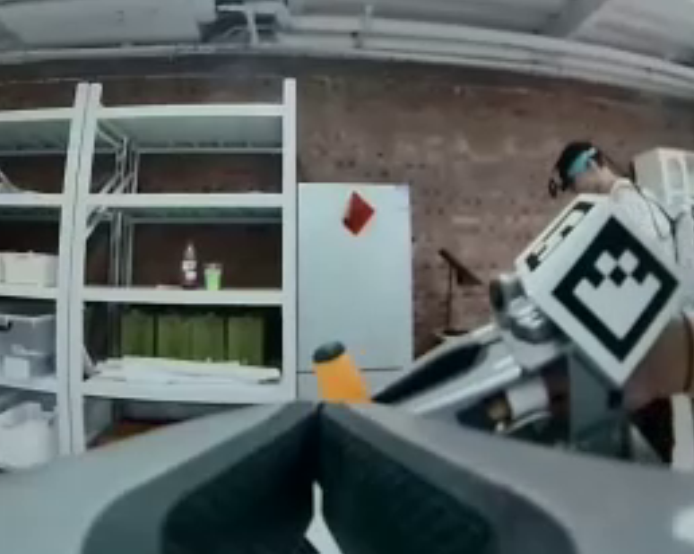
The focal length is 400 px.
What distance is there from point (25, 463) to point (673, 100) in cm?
531.0

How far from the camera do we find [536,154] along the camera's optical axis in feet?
8.871

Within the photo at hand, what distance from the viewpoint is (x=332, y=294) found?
1846 mm

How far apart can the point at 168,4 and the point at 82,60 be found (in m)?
0.922

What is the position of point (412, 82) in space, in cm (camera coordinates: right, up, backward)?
(47.1, 130.8, -254.5)

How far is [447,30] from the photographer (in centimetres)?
211.6

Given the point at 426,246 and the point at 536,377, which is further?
the point at 426,246

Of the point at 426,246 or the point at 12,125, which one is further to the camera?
the point at 426,246

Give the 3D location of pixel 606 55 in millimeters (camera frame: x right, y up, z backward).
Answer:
(1847, 1453, -2329)

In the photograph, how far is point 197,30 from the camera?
81.88 inches

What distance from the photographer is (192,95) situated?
231.2cm

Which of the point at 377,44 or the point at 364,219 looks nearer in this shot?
the point at 364,219

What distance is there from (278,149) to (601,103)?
2587 mm

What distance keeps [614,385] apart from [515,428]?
0.057 meters

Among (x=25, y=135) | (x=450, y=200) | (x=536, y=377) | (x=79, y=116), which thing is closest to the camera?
(x=536, y=377)

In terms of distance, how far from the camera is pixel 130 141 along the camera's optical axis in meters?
2.054

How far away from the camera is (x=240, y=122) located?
6.063 feet

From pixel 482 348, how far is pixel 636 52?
4049mm

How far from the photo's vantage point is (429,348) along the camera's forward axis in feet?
8.438

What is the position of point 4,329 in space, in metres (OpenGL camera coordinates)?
(-1.513, -0.296, -1.476)

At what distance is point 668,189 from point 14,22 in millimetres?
4597

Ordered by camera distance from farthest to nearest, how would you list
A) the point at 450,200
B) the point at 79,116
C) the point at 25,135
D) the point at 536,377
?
the point at 450,200 → the point at 25,135 → the point at 79,116 → the point at 536,377

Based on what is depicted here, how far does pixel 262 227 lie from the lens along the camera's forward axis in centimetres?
232.8
